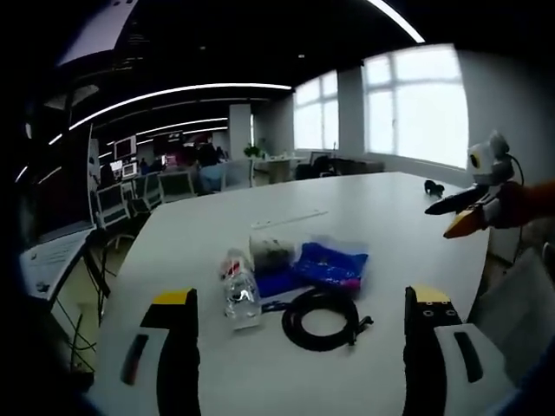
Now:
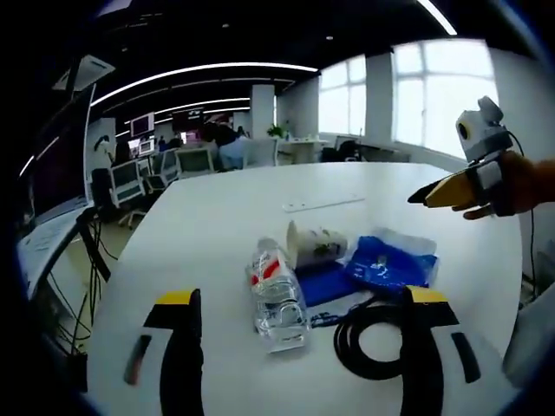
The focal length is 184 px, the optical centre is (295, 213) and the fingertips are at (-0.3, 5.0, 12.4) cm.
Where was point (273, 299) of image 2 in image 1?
[236, 292]
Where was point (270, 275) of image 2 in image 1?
[233, 274]
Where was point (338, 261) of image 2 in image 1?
[291, 264]
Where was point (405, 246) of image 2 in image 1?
[342, 248]
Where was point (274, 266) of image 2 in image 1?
[235, 268]
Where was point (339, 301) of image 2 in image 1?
[289, 292]
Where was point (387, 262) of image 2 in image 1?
[327, 262]
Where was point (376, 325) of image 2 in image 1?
[318, 310]
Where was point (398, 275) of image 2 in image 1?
[338, 271]
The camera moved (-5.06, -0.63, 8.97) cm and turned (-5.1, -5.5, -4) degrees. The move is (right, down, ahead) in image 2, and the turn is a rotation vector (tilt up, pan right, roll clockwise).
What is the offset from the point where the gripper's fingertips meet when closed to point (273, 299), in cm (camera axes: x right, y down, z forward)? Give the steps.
In image 1: (236, 292)
Lens distortion: too large to triangulate
Depth ≈ 18.3 cm
Right of the camera ≈ -2.3 cm
Down from the camera ≈ 9.2 cm
From the fingertips = (right, down, depth) - fingertips = (-2.3, 9.2, 18.3) - (-0.3, 5.0, 12.4) = (-2.0, 4.2, 5.9) cm
Between the fingers? no
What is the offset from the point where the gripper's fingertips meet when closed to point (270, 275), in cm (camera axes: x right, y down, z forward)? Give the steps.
In image 1: (233, 274)
Lens distortion: too large to triangulate
Depth ≈ 19.8 cm
Right of the camera ≈ -2.7 cm
Down from the camera ≈ 6.9 cm
From the fingertips = (right, down, depth) - fingertips = (-2.7, 6.9, 19.8) - (-0.3, 5.0, 12.4) = (-2.4, 1.9, 7.4) cm
Between the fingers? no
